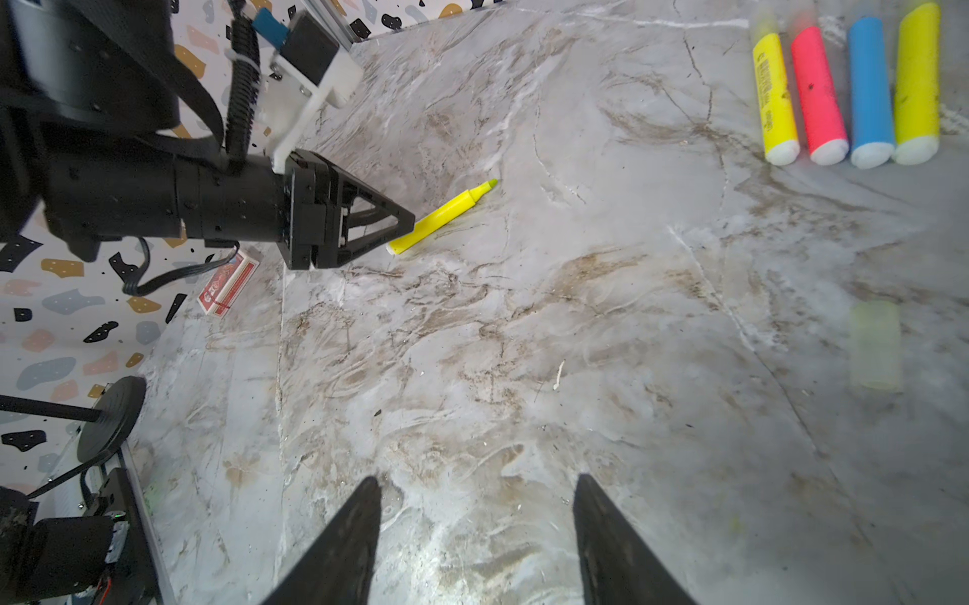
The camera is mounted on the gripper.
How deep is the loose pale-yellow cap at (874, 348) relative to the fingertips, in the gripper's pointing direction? It's 2.7 in.
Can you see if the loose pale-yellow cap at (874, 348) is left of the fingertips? nope
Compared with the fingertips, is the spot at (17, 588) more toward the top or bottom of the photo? The spot at (17, 588) is closer to the bottom edge than the fingertips.
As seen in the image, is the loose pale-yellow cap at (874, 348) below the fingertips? Nope.
